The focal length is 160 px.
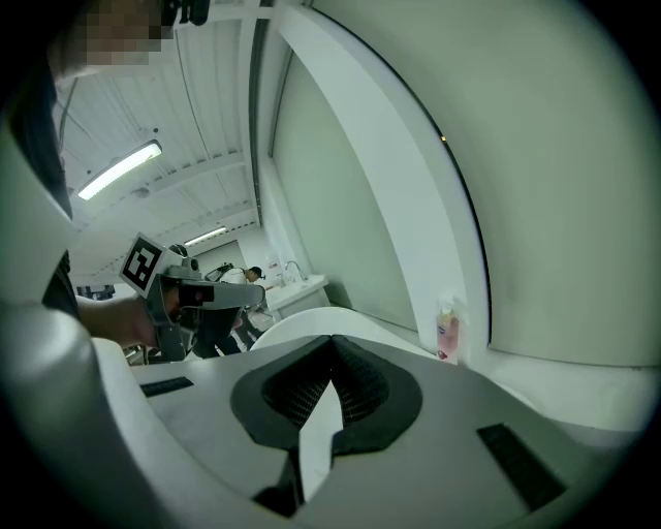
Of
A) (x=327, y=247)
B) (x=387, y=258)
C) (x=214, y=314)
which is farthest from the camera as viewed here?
(x=327, y=247)

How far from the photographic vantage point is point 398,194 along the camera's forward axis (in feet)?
1.323

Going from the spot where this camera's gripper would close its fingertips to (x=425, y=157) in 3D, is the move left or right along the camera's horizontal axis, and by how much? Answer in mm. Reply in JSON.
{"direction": "right", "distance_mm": 234}

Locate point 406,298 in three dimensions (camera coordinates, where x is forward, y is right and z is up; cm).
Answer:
(72.5, 38.5, -19.7)

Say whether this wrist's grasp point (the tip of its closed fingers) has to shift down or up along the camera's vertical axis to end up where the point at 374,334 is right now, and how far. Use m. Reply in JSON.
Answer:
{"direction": "down", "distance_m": 0.332}

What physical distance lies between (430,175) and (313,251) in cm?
152.6

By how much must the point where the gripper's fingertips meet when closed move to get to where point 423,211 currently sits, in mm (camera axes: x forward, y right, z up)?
(248, 248, 175)

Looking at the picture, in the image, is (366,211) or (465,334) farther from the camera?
(366,211)

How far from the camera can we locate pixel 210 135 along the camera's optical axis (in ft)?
4.431

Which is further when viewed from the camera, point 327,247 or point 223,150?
point 223,150

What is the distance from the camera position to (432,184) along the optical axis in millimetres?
307

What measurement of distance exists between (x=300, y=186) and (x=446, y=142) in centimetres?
132.8

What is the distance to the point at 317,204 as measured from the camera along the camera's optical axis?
123.7cm

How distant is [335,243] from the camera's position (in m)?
1.220

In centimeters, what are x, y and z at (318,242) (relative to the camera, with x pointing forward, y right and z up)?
(151.8, -11.1, 16.5)

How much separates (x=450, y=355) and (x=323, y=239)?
120.1cm

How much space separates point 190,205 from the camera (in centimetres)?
249.4

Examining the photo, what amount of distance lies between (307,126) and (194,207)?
128.53 inches

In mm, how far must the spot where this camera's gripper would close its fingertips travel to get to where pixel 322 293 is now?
1217

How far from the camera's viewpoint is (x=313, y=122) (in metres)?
0.836

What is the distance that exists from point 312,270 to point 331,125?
1.616 metres

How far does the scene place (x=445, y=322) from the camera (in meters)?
0.364

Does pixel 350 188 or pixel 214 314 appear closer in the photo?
pixel 214 314

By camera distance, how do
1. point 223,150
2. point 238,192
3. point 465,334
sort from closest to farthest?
1. point 465,334
2. point 223,150
3. point 238,192

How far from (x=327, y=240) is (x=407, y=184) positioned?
3.206 feet

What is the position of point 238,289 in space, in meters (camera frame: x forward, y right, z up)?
(0.175, -0.114, -0.038)

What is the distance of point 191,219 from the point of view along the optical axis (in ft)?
9.876
